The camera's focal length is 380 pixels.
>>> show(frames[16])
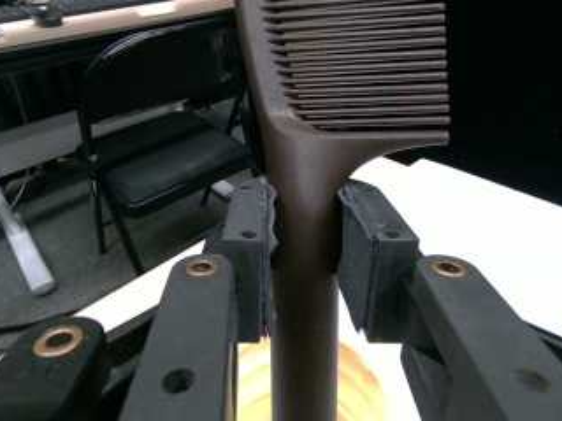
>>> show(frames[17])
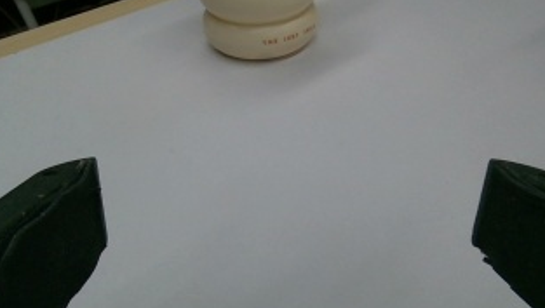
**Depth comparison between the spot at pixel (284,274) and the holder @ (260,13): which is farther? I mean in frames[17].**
The holder @ (260,13).

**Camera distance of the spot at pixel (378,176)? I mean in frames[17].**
Approximately 22.7 cm.

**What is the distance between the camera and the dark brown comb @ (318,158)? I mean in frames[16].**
Approximately 9.7 cm.

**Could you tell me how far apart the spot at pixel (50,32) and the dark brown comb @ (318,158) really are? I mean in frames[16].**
Approximately 99.1 cm.

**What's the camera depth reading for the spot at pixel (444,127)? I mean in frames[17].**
Approximately 25.8 cm.

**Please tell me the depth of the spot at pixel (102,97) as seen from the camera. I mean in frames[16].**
Approximately 73.2 cm.

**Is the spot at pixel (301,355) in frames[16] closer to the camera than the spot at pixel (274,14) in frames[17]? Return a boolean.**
True

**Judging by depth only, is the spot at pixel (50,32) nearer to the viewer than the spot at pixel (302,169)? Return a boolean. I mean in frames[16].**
False

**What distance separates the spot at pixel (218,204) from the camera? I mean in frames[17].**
Approximately 21.5 cm.

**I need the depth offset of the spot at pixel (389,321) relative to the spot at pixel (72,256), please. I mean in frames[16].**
Approximately -127.6 cm.

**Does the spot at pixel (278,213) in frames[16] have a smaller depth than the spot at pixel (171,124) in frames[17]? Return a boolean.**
True

